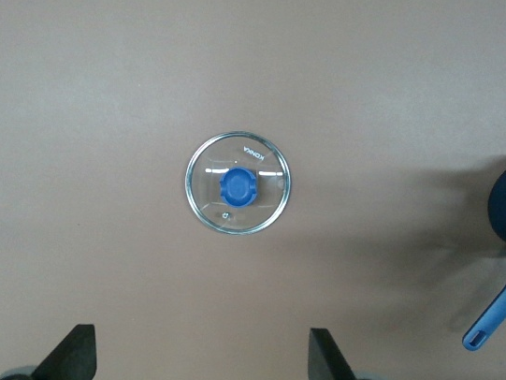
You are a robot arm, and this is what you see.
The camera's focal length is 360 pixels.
In the hand cam, gripper up or down to aim squarely at the lid at pixel 238,179?
Answer: up
Work out how far left or right the lid at pixel 238,179 is from the claw. Answer in m.
Answer: 0.028 m right
In the direction the gripper is pointing, how far off is the lid at pixel 238,179 in m?
Answer: 0.394 m
